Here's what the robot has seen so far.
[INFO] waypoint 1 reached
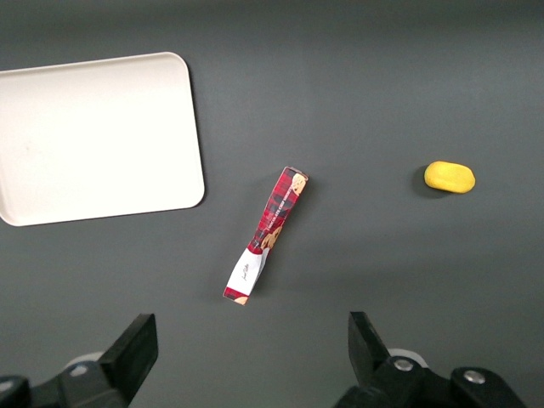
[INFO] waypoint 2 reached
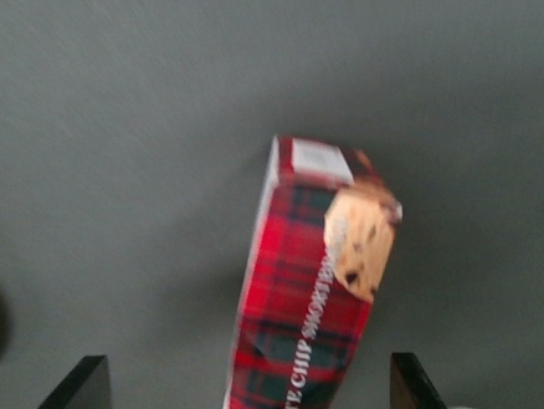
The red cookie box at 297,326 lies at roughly 6.4 inches from the camera.
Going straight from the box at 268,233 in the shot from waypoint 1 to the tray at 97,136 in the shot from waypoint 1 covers 13.9 inches.
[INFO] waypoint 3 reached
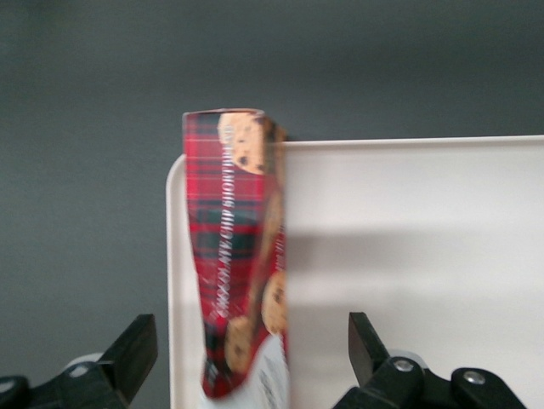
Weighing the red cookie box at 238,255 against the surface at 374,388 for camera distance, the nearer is the surface at 374,388.
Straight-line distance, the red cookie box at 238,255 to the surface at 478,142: 7.8 inches.
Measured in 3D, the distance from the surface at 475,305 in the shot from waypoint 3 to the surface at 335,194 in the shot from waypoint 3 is 5.1 inches.
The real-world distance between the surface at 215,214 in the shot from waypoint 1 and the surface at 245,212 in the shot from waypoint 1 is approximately 2.2 inches.
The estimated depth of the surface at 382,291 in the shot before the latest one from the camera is 10.0 inches.
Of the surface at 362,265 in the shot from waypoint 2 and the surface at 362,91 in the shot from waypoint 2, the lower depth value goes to the surface at 362,265 in the shot from waypoint 2.
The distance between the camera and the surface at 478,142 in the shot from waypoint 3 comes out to 9.4 inches.
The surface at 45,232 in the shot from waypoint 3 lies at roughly 11.2 inches from the camera.
